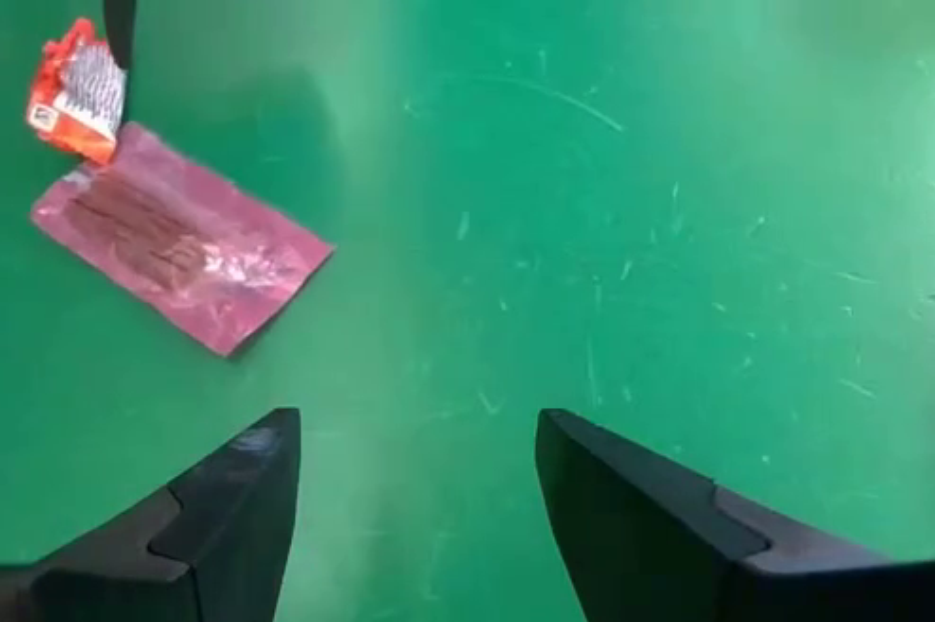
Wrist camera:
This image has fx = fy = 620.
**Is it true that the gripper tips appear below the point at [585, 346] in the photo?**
Yes.

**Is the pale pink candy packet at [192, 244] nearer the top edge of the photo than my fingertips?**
Yes.

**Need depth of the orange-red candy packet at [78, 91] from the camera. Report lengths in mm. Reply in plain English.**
The orange-red candy packet at [78, 91] sits about 246 mm away.

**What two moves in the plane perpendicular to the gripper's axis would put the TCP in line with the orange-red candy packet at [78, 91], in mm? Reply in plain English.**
In the gripper's own frame, pointing the fingers straight at the orange-red candy packet at [78, 91] calls for a shift of 131 mm to the left and 63 mm up.

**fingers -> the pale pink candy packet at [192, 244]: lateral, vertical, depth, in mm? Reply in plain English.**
Travel 81 mm to the left, 7 mm up and 135 mm forward.

